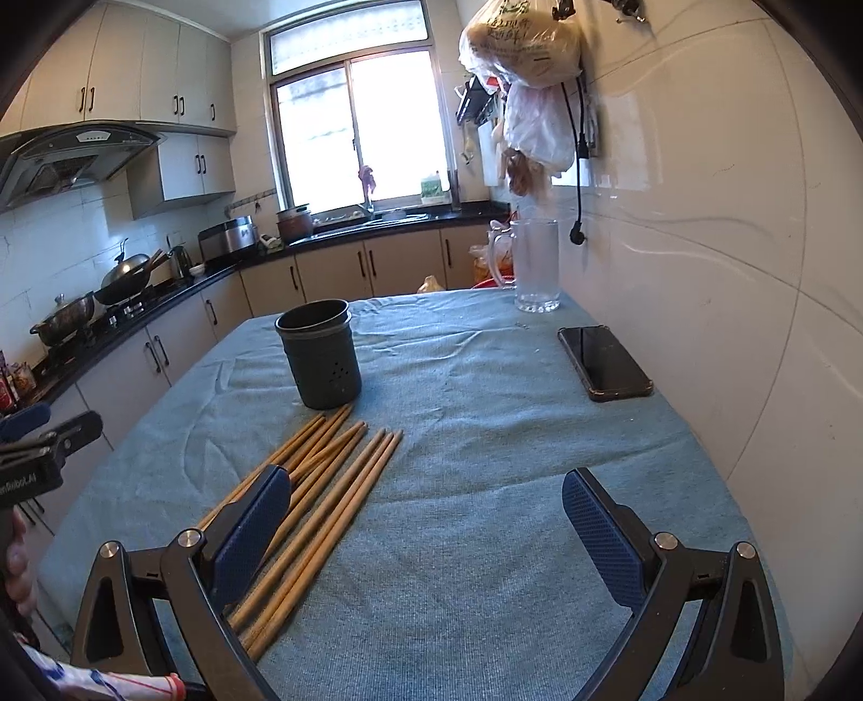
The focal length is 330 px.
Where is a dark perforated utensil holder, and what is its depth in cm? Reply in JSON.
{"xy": [316, 337], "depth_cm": 30.8}
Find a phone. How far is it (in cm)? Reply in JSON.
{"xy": [609, 373], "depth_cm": 33.0}
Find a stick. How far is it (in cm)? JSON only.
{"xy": [343, 522], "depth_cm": 21.7}
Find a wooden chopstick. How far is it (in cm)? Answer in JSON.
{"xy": [238, 619], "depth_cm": 14.4}
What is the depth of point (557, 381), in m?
0.346
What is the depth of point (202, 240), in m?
1.416
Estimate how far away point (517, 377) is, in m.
0.363
